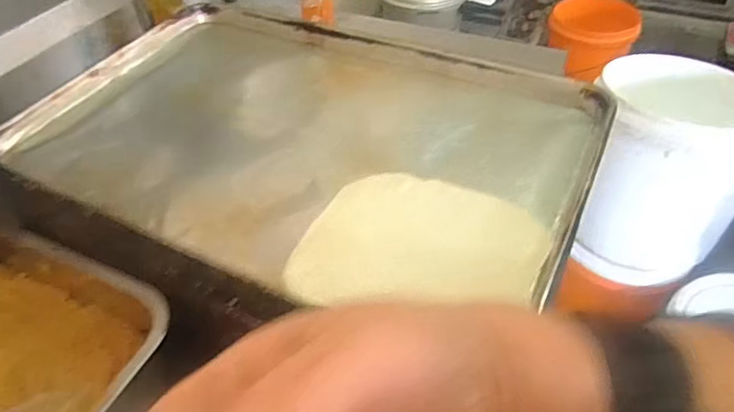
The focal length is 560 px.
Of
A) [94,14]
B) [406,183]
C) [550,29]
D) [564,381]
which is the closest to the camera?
[564,381]

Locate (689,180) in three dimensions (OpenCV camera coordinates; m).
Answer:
(0.600, -0.050, 1.095)

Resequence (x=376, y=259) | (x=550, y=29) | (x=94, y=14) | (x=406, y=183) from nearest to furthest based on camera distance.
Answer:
(x=376, y=259) < (x=406, y=183) < (x=94, y=14) < (x=550, y=29)

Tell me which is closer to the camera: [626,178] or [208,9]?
[208,9]

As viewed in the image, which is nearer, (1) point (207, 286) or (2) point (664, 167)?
(1) point (207, 286)

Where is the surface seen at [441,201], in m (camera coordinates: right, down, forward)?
(0.069, -0.005, 0.534)

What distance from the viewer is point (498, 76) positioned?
677 millimetres

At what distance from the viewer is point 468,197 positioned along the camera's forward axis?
54.3 centimetres

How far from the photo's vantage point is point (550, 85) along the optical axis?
655mm

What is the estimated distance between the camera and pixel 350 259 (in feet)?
1.583

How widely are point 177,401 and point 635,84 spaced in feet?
3.702

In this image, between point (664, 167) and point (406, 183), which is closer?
point (406, 183)

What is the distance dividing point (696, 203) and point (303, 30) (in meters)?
0.838

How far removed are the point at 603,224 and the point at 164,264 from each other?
39.16 inches

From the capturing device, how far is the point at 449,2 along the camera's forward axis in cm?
176.2

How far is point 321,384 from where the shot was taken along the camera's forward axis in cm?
14.9

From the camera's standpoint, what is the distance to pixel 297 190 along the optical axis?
22.44 inches

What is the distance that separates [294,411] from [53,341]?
51.7 centimetres

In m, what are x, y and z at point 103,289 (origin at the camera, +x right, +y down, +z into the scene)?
(-0.262, 0.083, 0.546)

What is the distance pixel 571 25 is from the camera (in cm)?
202.0

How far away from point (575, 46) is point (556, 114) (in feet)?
5.096

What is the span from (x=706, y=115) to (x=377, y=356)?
1.134 m

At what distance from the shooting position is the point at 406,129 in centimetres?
70.8
